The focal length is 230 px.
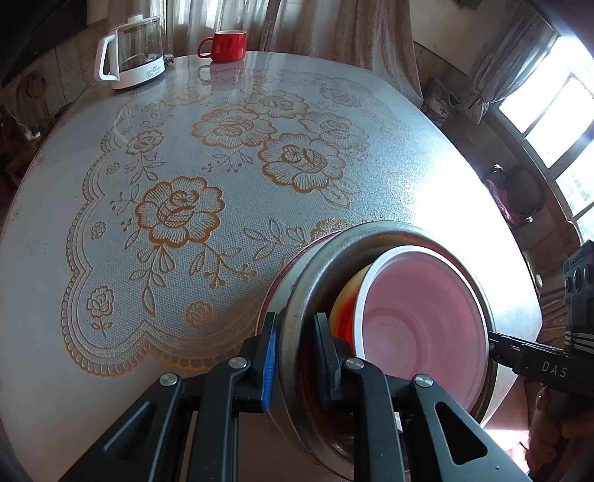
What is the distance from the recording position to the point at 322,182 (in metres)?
0.25

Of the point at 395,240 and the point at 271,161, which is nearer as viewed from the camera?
the point at 395,240

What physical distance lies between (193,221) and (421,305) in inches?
8.02

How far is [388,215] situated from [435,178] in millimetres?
177

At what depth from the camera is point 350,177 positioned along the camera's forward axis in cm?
26.5

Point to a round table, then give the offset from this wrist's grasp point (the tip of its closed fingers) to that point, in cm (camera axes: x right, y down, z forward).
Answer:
(111, 334), offset (-14.8, 2.7, 0.3)

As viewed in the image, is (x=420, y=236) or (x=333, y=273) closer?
(x=333, y=273)

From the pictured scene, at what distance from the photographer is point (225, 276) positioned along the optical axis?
0.18 m

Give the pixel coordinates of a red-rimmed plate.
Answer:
(293, 263)

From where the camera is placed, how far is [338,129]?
1.030 ft

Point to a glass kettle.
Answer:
(129, 52)

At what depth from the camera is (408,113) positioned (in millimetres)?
455

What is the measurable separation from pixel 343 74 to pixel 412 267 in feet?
2.08

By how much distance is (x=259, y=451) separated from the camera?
0.12 metres

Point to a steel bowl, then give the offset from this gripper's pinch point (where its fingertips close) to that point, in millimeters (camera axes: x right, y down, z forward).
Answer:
[371, 230], offset (48, -52, 8)

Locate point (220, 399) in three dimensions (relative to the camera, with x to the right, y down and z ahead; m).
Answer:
(-0.023, 0.043, 0.058)

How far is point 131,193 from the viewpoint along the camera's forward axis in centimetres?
19.0

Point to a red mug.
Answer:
(226, 44)

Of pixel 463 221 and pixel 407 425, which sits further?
pixel 463 221

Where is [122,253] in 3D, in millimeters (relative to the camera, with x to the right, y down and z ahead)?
(-155, -5, 163)

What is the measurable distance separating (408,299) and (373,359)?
0.05 metres

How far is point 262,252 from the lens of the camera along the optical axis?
0.640 feet
